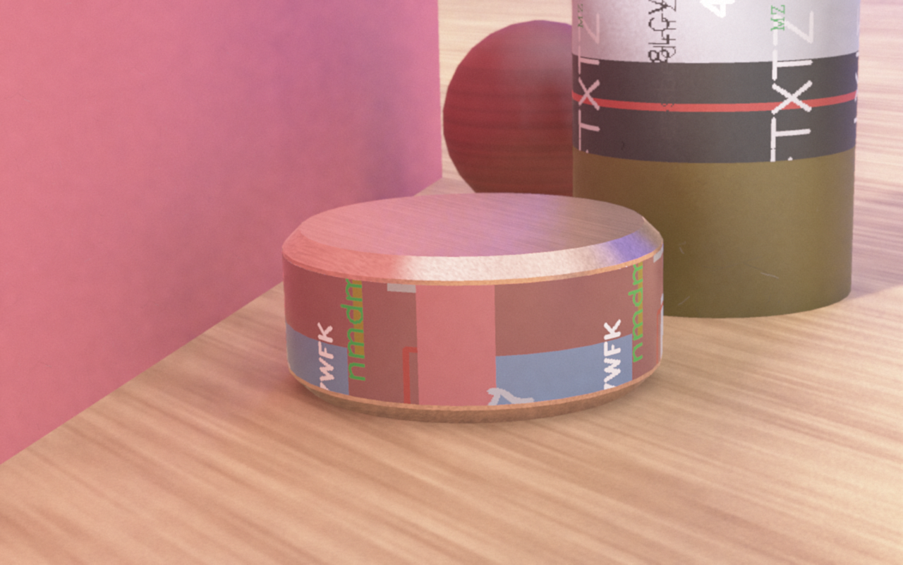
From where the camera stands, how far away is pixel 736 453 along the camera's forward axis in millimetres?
315

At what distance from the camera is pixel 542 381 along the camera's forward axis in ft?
1.09

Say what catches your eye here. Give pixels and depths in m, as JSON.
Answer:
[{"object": "ball", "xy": [513, 111], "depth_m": 0.528}]

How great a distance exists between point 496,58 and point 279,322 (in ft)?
0.49

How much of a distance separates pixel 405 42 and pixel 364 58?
53 mm

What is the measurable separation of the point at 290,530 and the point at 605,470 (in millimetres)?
63

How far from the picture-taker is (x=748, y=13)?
401mm

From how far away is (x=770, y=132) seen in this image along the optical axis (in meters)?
0.41

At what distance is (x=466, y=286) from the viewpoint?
32.6cm

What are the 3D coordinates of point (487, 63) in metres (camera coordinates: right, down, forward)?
(0.012, -0.072, 0.537)

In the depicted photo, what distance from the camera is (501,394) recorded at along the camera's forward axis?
332mm

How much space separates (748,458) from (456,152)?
0.25 m

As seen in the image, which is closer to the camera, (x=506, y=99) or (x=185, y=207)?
(x=185, y=207)

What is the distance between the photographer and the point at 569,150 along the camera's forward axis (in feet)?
1.74

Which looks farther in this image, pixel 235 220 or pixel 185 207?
pixel 235 220

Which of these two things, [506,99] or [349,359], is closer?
[349,359]

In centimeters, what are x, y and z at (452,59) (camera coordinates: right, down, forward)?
(0.1, -16.1, 118.6)

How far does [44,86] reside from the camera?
33.1 centimetres
